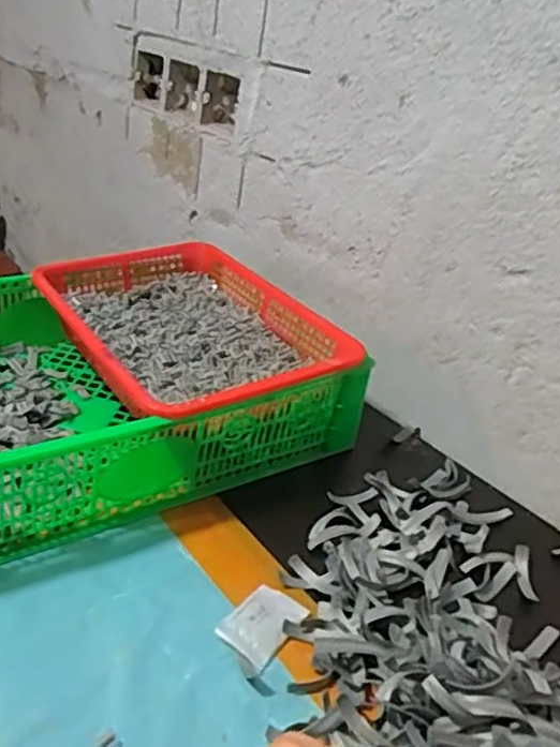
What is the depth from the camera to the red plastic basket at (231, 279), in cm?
70.0
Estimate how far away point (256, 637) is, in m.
0.48
